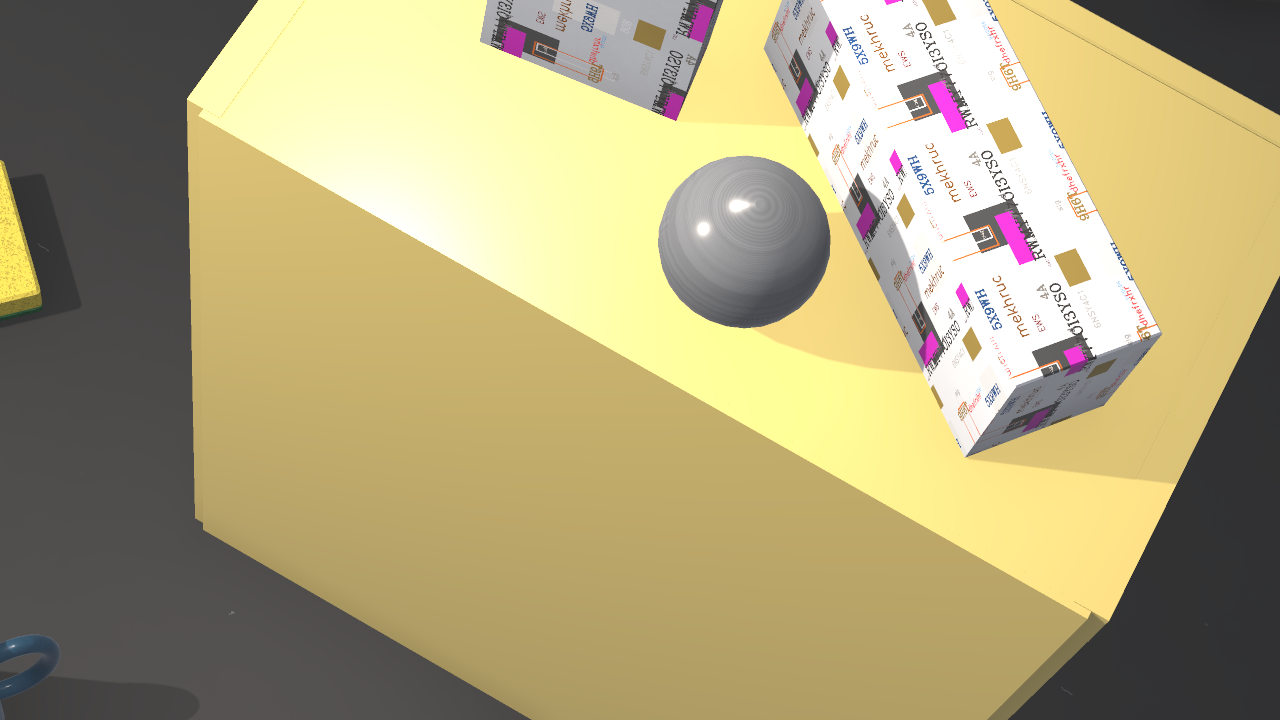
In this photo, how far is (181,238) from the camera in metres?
1.61

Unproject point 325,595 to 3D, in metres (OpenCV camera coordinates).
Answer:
(-0.176, 0.132, 1.527)

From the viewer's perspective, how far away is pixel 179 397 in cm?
156.8

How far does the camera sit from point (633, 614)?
4.266 ft

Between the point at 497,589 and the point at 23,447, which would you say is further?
the point at 23,447

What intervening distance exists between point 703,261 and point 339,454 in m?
0.35

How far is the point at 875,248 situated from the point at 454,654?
503mm

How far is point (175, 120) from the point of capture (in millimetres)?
1635

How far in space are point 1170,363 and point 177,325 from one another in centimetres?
68.7

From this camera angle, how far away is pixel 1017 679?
1132 mm

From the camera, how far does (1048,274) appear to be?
1019mm

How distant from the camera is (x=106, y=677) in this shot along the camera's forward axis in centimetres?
150.0

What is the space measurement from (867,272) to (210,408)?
16.20 inches

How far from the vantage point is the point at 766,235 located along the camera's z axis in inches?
40.16

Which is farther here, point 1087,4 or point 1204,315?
point 1087,4

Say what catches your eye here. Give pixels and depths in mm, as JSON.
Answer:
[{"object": "box", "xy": [964, 209], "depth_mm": 1024}]

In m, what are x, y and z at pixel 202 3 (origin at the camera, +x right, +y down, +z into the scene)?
(-0.268, -0.218, 1.668)

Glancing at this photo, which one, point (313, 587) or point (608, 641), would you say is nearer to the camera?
point (608, 641)
